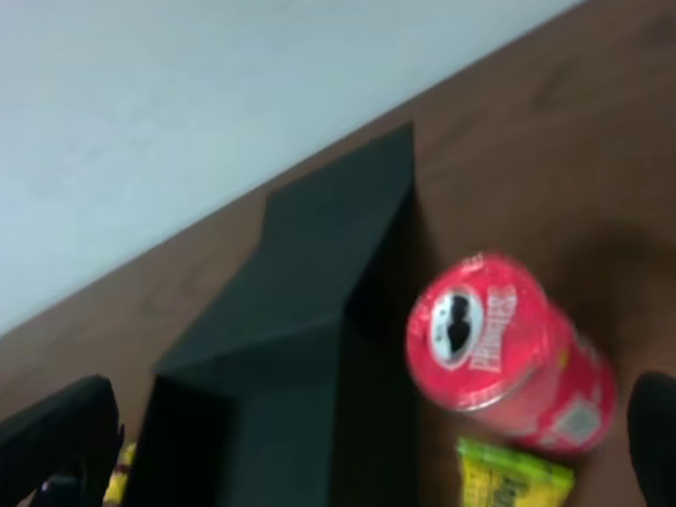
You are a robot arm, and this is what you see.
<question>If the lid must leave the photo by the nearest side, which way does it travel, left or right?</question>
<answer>right</answer>
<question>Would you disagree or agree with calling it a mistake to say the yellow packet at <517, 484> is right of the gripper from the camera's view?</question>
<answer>disagree</answer>
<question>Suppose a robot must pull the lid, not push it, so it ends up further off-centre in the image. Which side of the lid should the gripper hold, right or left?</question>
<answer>right</answer>
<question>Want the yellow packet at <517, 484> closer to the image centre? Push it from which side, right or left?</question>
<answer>right</answer>
